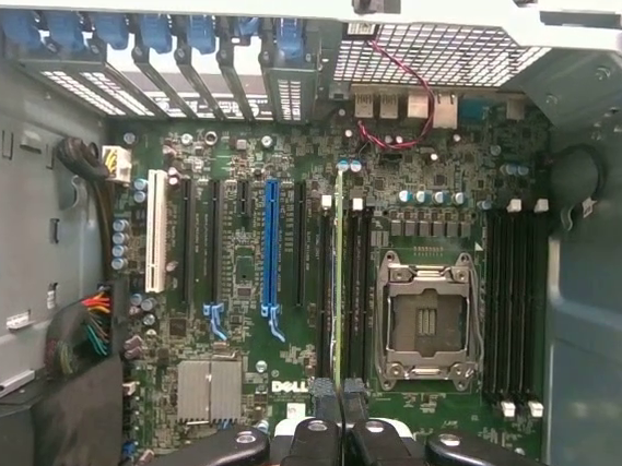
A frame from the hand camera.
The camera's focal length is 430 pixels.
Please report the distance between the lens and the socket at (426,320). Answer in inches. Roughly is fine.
12 in.
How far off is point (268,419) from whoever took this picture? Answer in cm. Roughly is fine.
32 cm.
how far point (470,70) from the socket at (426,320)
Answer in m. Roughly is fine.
0.17 m.
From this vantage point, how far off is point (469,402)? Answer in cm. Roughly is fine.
32 cm.
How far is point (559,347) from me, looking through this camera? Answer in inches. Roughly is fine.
12 in.
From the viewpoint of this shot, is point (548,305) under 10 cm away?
No.
